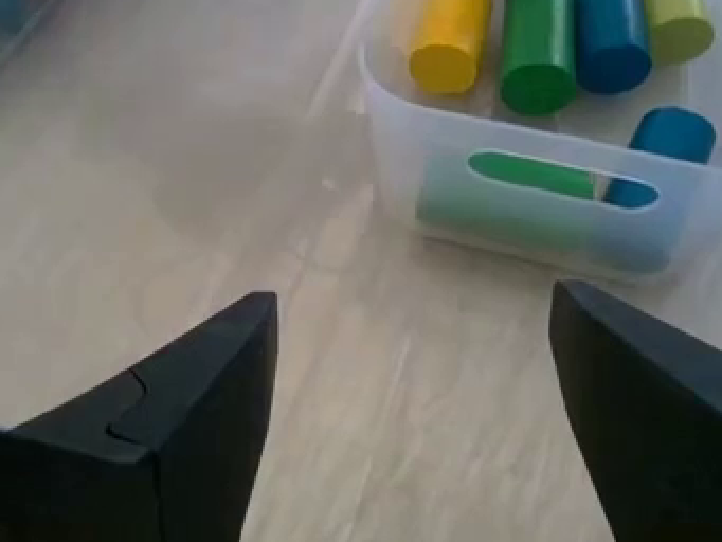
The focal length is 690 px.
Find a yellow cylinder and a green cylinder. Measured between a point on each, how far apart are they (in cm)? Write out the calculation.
Yellow cylinder: pixel (452, 32), depth ~ 28.5 cm
Green cylinder: pixel (536, 37), depth ~ 28.0 cm
Gap across the image ~ 3.4 cm
Depth gap = 28.5 - 28.0 = 0.5 cm
Distance = sqrt(gap across the image**2 + depth gap**2) = sqrt(3.4**2 + 0.5**2) = 3.4 cm
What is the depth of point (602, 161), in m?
0.195
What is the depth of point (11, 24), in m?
0.326
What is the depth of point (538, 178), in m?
0.230
